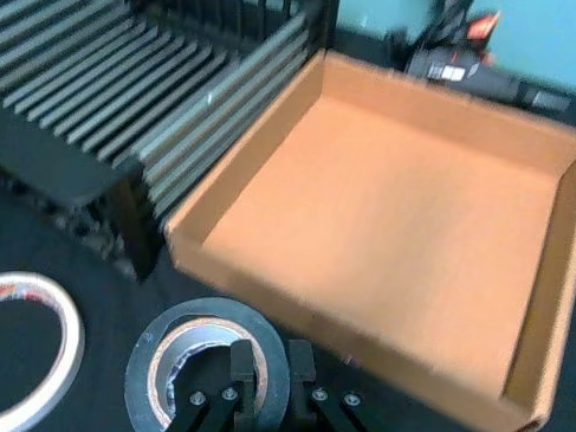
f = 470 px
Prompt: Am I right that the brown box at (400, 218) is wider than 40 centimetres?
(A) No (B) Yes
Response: A

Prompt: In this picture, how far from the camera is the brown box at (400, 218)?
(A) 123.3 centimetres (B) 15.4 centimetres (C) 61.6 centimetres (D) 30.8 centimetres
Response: D

